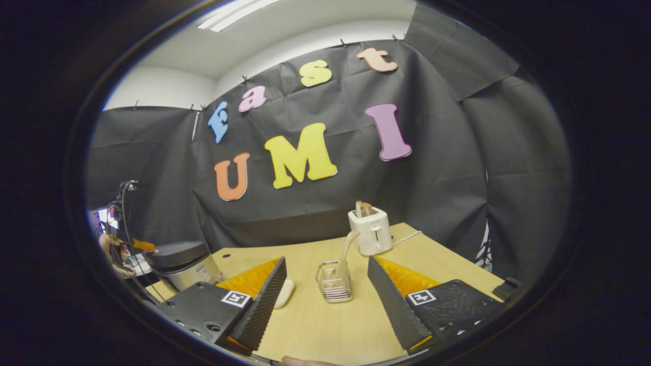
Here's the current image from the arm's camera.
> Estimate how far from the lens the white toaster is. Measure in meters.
0.535
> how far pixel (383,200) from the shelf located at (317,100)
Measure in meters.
Not in this picture
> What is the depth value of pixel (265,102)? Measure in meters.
0.839
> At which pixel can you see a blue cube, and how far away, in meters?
Not found
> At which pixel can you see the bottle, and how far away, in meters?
Can't see any bottle
